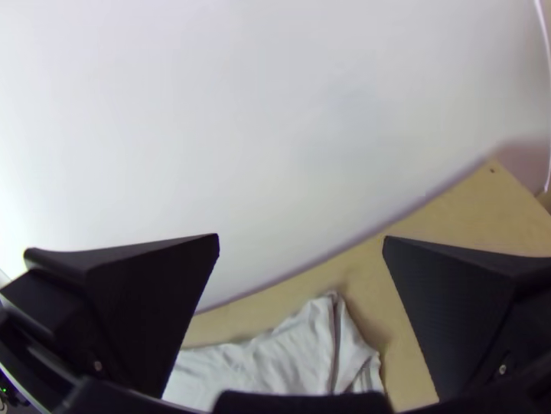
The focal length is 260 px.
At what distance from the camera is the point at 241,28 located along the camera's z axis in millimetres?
247

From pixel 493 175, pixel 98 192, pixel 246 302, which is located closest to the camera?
pixel 493 175

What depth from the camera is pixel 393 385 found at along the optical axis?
0.255 meters

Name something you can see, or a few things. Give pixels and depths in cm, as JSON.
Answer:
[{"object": "shirt", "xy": [281, 356], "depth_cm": 39.2}]

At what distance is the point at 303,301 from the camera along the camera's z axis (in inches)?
17.32

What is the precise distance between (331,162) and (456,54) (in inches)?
9.85

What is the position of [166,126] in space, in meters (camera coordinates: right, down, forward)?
(-0.150, -0.104, 0.322)

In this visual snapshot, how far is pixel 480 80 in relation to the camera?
27.9 cm

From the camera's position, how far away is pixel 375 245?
41.0cm

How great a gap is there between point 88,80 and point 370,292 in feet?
1.677

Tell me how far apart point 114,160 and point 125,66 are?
15.0 cm

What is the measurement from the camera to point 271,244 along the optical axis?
0.474 m

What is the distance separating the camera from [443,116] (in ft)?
1.053

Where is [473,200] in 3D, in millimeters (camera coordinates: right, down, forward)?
(302, -1, 322)

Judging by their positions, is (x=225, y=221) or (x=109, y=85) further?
(x=225, y=221)

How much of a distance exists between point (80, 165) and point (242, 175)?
28.6cm

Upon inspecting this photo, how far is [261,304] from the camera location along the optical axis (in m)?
0.497

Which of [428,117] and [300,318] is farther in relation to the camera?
[300,318]
